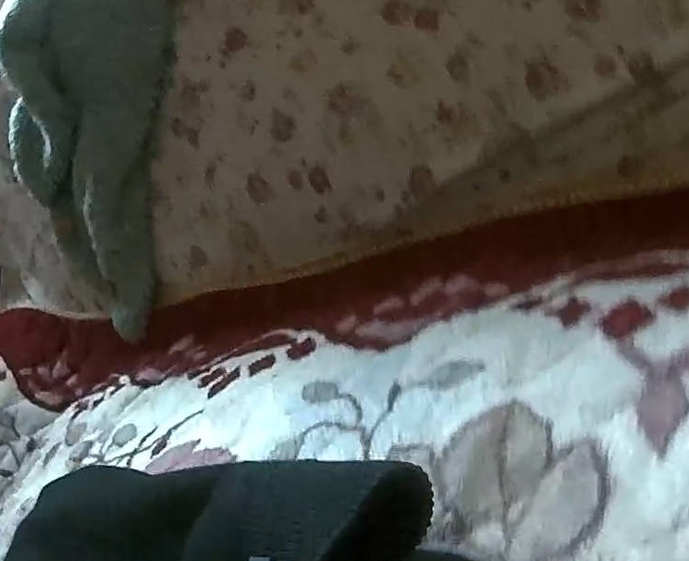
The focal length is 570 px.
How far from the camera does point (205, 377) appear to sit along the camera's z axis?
1.424 feet

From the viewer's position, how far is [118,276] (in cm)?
59.2

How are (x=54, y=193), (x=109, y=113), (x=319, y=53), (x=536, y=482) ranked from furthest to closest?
(x=54, y=193)
(x=109, y=113)
(x=319, y=53)
(x=536, y=482)

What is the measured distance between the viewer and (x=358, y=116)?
43.3cm

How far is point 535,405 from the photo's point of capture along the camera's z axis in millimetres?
217

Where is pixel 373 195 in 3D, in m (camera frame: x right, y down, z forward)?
(0.022, -0.066, 0.440)

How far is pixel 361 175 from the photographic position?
44.2 cm

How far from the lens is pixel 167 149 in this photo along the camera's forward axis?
22.28 inches

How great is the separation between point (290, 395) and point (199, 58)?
36.3 cm

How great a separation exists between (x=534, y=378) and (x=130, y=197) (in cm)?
48.4

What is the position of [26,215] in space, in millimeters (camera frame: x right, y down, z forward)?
(-476, -126, 781)

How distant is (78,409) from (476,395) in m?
0.511

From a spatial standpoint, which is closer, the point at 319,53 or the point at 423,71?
the point at 423,71

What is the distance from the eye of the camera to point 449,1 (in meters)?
0.379

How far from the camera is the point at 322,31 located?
445mm

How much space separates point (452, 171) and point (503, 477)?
0.251 meters

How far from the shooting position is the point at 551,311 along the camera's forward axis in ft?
0.882

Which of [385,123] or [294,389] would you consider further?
[385,123]

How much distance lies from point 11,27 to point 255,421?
566mm

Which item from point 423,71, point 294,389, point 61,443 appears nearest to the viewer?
point 294,389

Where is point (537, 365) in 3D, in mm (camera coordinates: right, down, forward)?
(84, 33, 237)

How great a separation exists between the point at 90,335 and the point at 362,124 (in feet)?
1.498

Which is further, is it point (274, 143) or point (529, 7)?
point (274, 143)
